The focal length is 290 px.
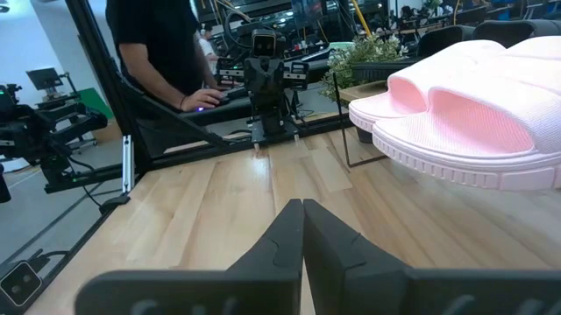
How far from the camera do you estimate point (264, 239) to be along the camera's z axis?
0.072m

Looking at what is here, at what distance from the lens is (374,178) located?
489mm

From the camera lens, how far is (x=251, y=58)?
55.0 centimetres

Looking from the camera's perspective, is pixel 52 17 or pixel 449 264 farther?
pixel 52 17

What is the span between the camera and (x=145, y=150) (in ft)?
2.499

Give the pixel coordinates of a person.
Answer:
[161, 43]

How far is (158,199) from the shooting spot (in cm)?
59.6

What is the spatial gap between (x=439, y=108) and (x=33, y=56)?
6.210 metres

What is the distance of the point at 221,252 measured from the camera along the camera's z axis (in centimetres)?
39.2

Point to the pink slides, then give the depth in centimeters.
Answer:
[474, 113], 17.4 centimeters

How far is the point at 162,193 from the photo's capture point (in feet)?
2.032

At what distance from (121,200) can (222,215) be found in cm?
28.3

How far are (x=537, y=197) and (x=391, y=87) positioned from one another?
264mm

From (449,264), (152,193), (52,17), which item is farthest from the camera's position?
(52,17)

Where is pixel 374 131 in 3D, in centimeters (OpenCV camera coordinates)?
(7.0, -2.0, 20.5)

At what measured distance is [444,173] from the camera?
158 mm

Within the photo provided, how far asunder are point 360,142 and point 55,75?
5880 millimetres

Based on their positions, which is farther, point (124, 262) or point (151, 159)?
point (151, 159)

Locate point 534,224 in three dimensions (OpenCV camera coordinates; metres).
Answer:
(0.291, 0.074, 0.320)
